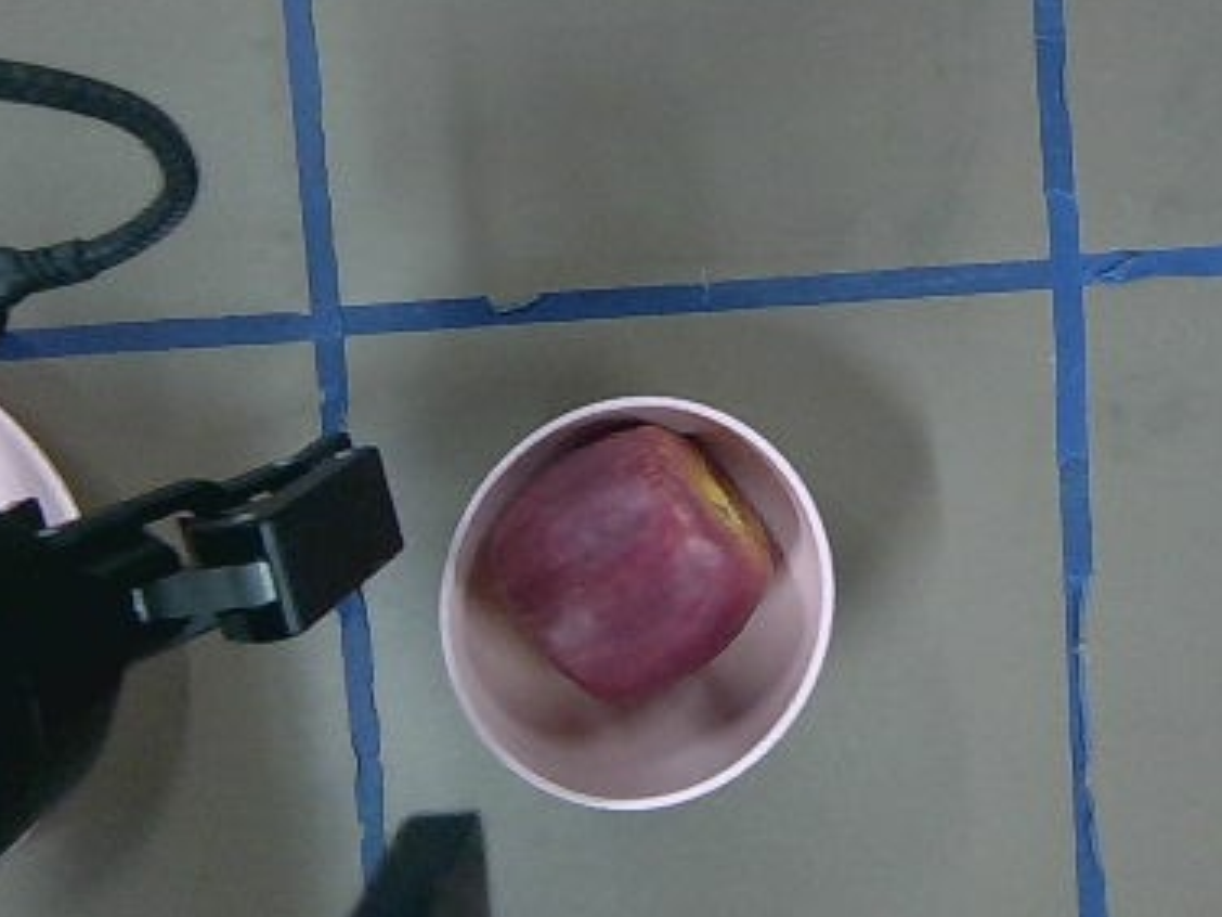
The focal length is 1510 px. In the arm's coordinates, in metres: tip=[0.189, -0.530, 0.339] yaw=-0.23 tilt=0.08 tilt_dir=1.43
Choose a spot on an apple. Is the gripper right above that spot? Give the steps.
Apple: at (628, 560)
Where the gripper would land: (880, 445)
Error right in the picture ≈ -0.075 m
Error up in the picture ≈ -0.024 m
Picture right, in the arm's axes = (cos(yaw), sin(yaw)) = (cos(-0.23), sin(-0.23)) = (0.974, -0.228)
Picture up, in the arm's axes = (-sin(yaw), cos(yaw)) = (0.228, 0.974)
Move = error right * picture right + error up * picture up = -0.075 * (0.974, -0.228) + (-0.024) * (0.228, 0.974) = (-0.079, -0.006) m
Target = tip + move = (0.189, -0.530) + (-0.079, -0.006) = (0.110, -0.536) m
Length of the move = sqrt((-0.079)^2 + (-0.006)^2) = 0.079 m
Lined up (within 0.02 m)? 0.079 >= 0.02, so no
